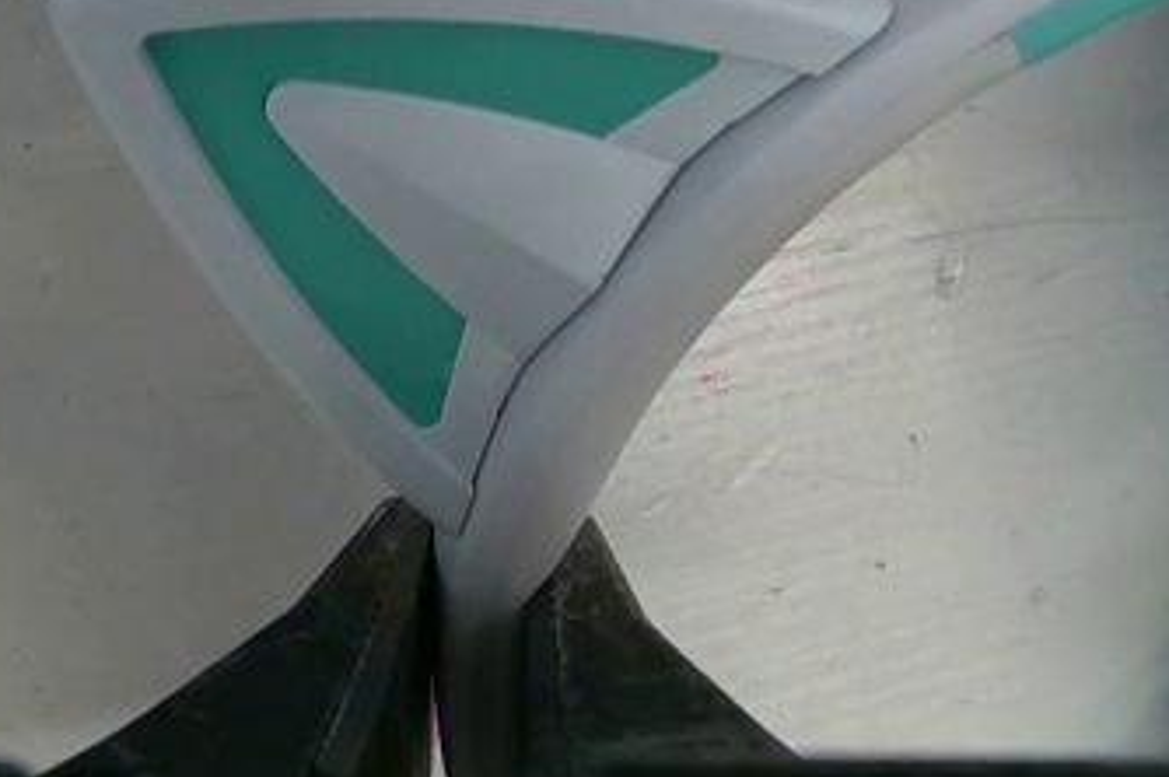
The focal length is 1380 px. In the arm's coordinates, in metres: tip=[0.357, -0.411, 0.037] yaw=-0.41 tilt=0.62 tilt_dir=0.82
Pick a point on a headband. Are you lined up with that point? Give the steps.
Headband: pixel (488, 582)
Going straight down, the gripper lands at: (470, 489)
Error right in the image ≈ -0.007 m
Error up in the image ≈ 0.010 m (measured in the arm's xy plane; from this camera angle, the point appears below the landing spot)
Image right, in the arm's axes = (cos(yaw), sin(yaw)) = (cos(-0.41), sin(-0.41)) = (0.917, -0.399)
Image up, in the arm's axes = (-sin(yaw), cos(yaw)) = (0.399, 0.917)
Move = error right × image right + error up × image up = -0.007 × (0.917, -0.399) + 0.010 × (0.399, 0.917) = (-0.002, 0.012) m
New position = tip + move = (0.357, -0.411) + (-0.002, 0.012) = (0.355, -0.399) m
Length of the move = √((-0.002)² + 0.012²) = 0.012 m
Lined up (within 0.02 m)? 0.012 < 0.02, so yes
